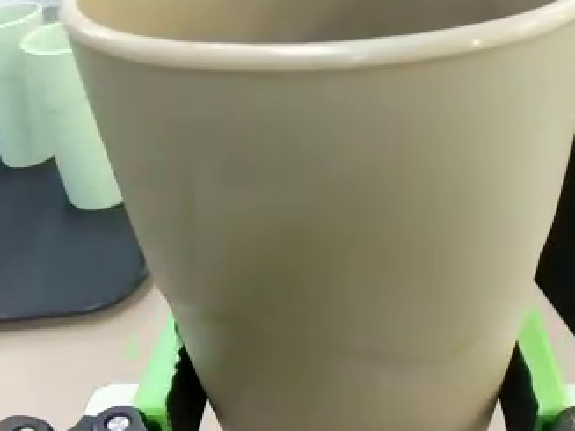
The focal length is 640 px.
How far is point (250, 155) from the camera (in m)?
0.07
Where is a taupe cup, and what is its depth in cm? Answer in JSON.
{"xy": [338, 94], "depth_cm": 6.2}
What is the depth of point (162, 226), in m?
0.08
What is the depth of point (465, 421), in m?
0.11
